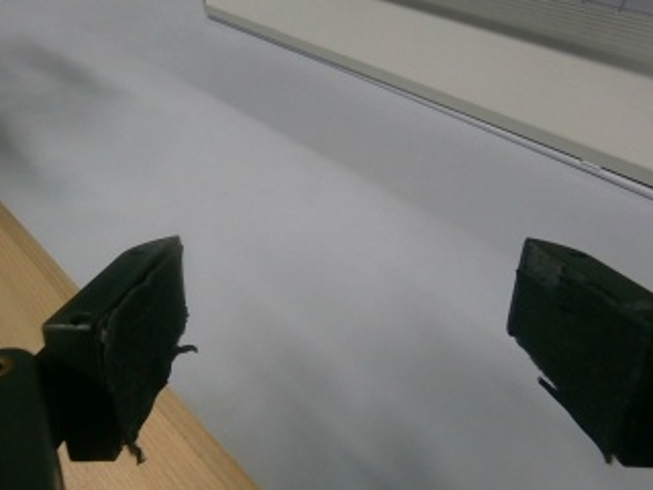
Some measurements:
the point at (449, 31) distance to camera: 323 millimetres
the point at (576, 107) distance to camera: 262 millimetres
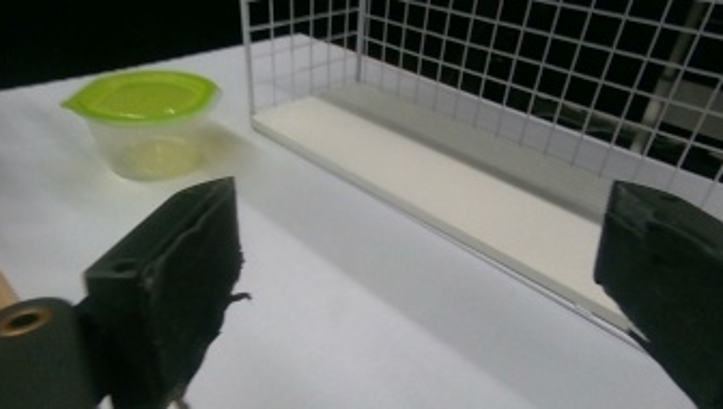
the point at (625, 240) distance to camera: 83 millimetres
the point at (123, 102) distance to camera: 352 millimetres
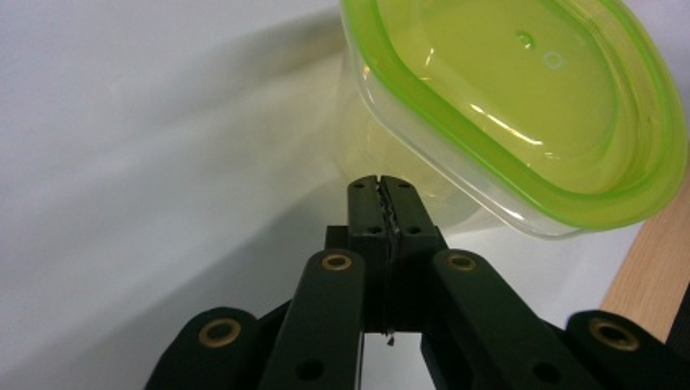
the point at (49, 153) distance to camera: 100 millimetres
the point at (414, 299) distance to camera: 81 millimetres
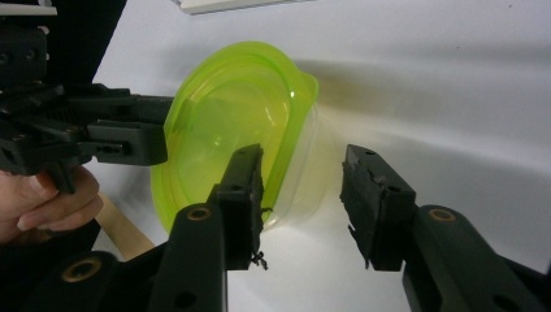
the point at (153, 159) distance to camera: 157 millimetres
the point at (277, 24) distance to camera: 225 millimetres
